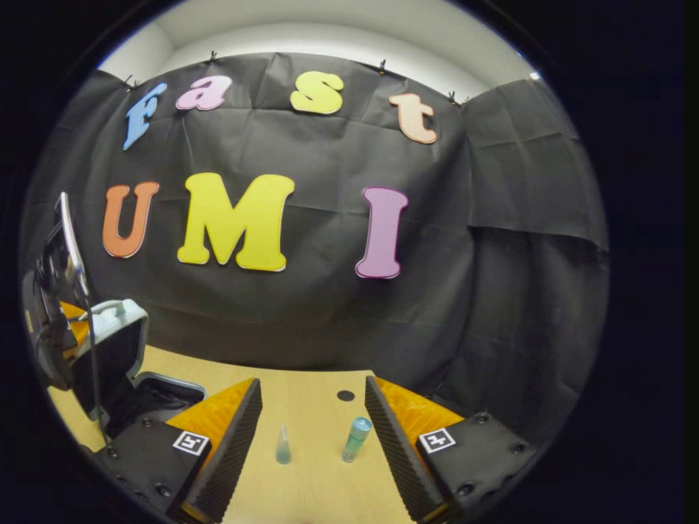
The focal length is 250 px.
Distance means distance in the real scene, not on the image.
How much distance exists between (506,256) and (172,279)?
1.177m

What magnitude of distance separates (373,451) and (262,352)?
48.7 cm

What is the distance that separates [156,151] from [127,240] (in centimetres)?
38.2

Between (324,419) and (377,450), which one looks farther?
(324,419)

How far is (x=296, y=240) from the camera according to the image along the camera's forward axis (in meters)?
0.701

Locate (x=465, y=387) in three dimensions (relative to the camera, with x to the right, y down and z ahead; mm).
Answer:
(521, 588, 839)

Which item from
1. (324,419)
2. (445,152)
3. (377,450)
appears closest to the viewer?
(377,450)

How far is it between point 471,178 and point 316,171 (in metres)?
0.683

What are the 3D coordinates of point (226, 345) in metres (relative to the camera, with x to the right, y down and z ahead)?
(-0.382, 0.302, 0.667)

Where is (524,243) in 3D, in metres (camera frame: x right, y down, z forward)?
(0.662, -0.088, 0.749)

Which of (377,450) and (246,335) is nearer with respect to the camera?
(377,450)

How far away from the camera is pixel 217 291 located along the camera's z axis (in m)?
0.647

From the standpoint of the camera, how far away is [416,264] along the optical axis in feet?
2.739

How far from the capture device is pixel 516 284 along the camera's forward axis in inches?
30.10

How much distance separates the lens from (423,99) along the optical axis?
0.856 metres

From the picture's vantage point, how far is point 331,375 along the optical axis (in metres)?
0.729

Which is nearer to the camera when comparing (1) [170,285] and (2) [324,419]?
(2) [324,419]

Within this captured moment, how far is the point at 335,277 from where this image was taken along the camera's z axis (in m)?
0.720

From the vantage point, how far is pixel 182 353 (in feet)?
2.081

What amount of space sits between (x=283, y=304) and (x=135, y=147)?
903 mm

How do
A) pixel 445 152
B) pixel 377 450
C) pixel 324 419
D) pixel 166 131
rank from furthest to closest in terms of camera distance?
pixel 445 152 → pixel 166 131 → pixel 324 419 → pixel 377 450

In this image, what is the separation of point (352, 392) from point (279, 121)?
40.25 inches

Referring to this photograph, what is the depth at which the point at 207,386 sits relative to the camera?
516mm
